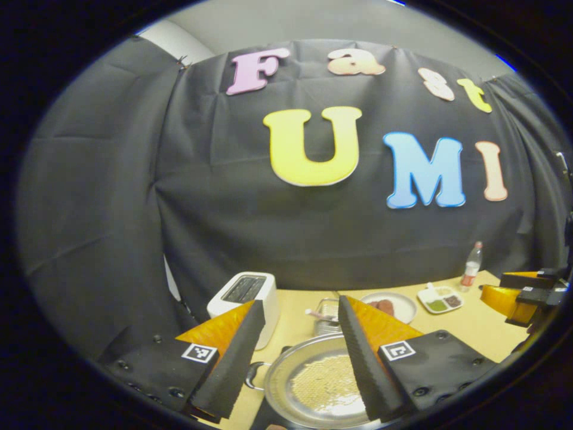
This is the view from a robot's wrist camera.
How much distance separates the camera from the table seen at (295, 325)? 19.8 inches
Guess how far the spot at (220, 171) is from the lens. 27.1 inches
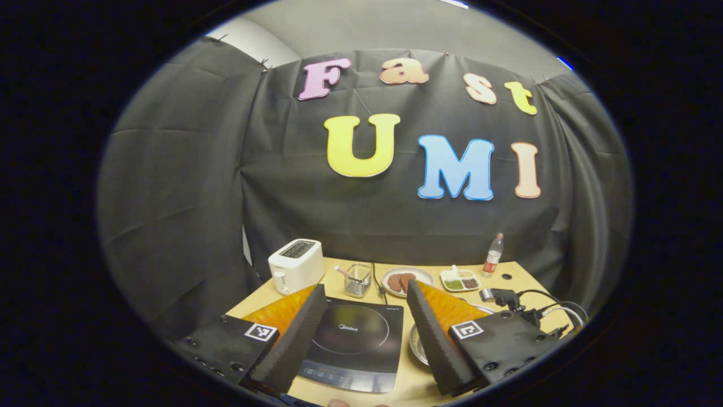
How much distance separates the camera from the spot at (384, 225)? 32.7 inches
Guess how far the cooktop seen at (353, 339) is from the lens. 13.0 inches
